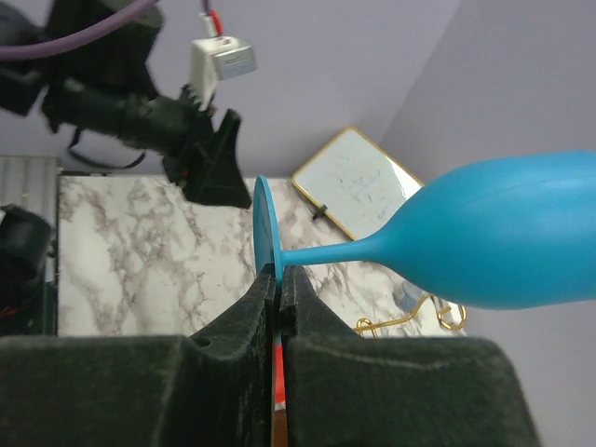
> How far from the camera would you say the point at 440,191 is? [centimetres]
17.0 centimetres.
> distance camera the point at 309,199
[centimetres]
85.2 centimetres.
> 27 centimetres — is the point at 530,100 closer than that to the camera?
No.
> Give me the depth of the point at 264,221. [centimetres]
16.0 centimetres.
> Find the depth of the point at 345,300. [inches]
28.7 inches.
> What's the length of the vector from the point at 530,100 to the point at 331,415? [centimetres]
77.7 centimetres.
